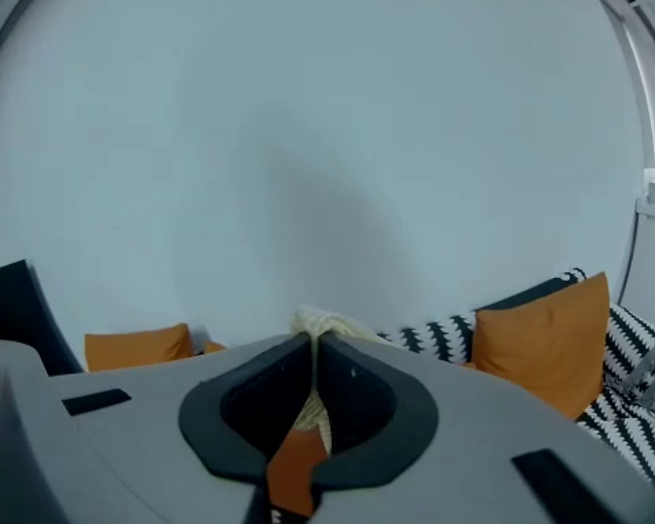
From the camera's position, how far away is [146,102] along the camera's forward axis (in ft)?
0.906

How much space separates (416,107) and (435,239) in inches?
10.38

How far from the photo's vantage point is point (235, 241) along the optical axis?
39.0 cm

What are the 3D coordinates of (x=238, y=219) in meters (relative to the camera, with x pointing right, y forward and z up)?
(-0.172, 0.375, 0.081)

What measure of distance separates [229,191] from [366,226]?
273 millimetres

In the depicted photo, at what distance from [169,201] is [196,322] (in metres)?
0.293

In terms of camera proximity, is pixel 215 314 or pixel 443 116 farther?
pixel 215 314

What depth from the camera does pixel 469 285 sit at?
0.442m

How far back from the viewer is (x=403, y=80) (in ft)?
0.957

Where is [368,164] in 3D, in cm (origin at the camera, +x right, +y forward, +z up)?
(7.5, 34.8, 17.6)

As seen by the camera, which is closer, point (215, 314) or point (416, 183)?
point (416, 183)

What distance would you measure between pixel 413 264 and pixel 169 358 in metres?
0.564

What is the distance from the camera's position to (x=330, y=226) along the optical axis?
38.5 centimetres

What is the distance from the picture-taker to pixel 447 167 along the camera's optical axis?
35.1 cm

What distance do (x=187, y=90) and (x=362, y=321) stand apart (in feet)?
2.020

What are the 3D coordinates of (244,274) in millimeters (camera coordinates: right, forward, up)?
(-173, 414, -28)

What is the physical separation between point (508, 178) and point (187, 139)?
688 mm

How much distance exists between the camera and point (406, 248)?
40.5 centimetres

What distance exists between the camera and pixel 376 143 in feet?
1.098

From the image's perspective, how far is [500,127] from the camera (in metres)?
0.319
